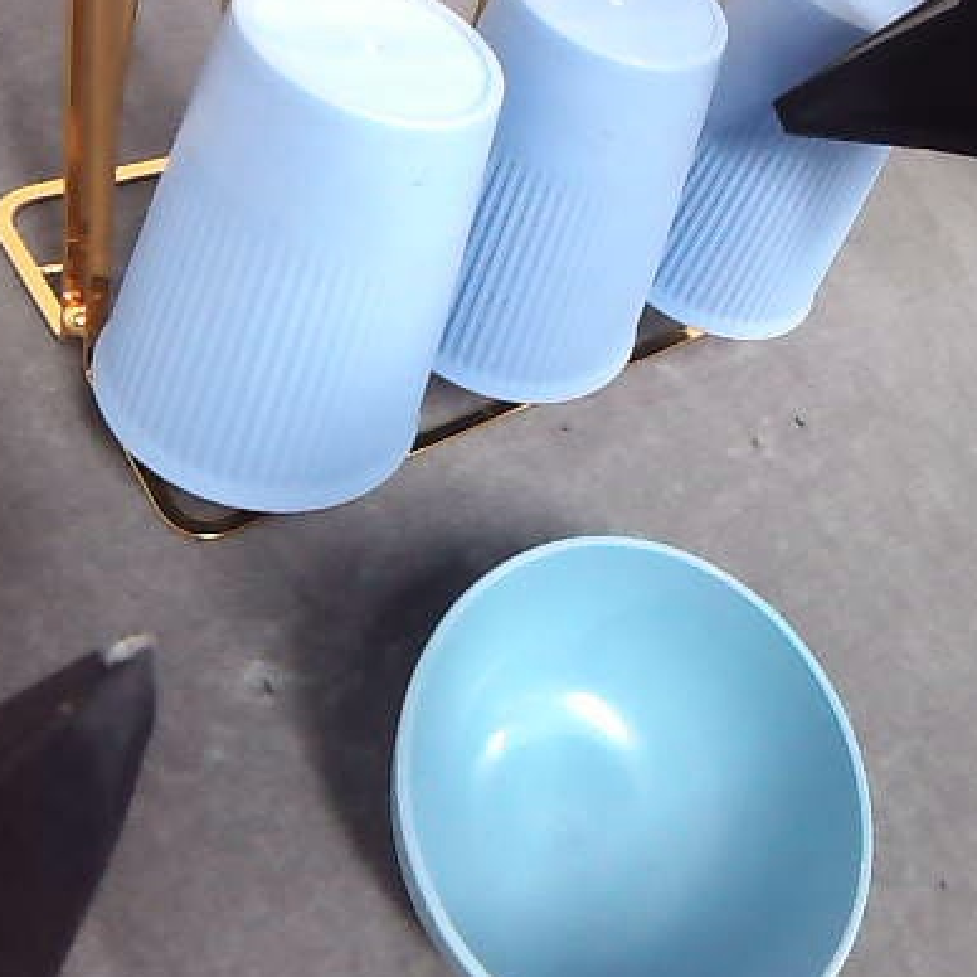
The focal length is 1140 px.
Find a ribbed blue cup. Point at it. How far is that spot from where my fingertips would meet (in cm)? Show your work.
Where the fingertips would meet: at (594, 663), depth ~ 12.3 cm
Ribbed blue cup: at (260, 368), depth ~ 25.3 cm
Forward = object depth - fingertip depth = 25.3 - 12.3 = 13.0 cm
Right of the fingertips ~ -7.3 cm
Down from the fingertips ~ -3.4 cm
Straight-line distance = sqrt(forward**2 + right**2 + down**2) = sqrt(13.0**2 + (-7.3)**2 + (-3.4)**2) = 15.3 cm
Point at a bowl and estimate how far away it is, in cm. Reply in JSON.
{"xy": [630, 791], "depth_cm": 31.0}
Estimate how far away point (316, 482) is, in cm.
27.4
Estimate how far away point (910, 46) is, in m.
0.28
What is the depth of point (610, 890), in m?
0.30
